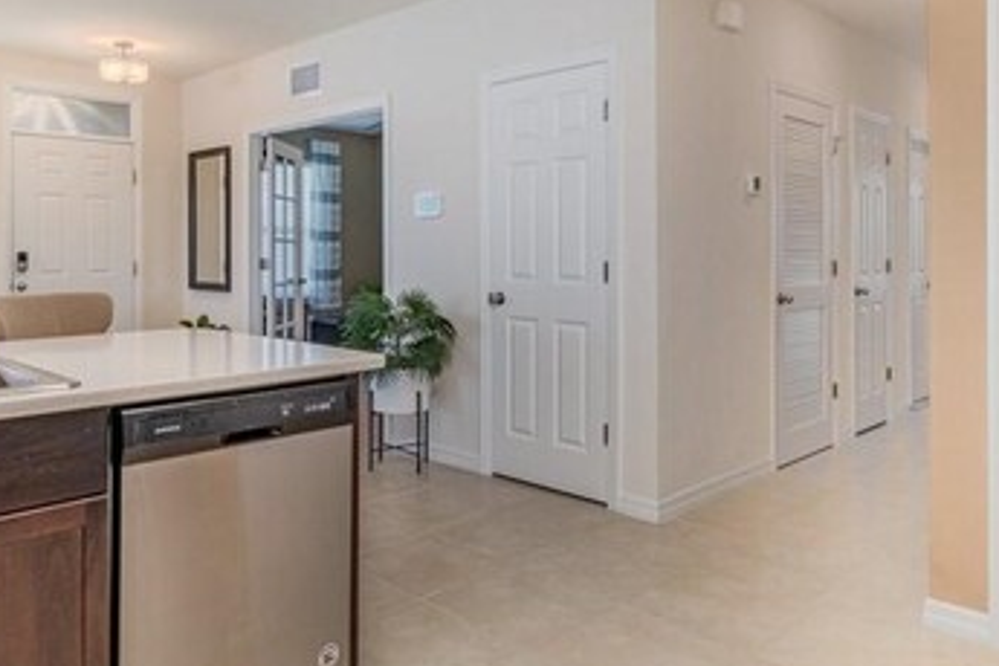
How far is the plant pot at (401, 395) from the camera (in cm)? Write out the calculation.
Edges: (371, 392), (431, 392)
Physical size: about 31.3 cm
Size in the image = 431 - 371 = 60 px
Focal length: about 810 px
Depth = focal length * physical size / size in the image = 810 * 31.3 / 60 = 422.6 cm
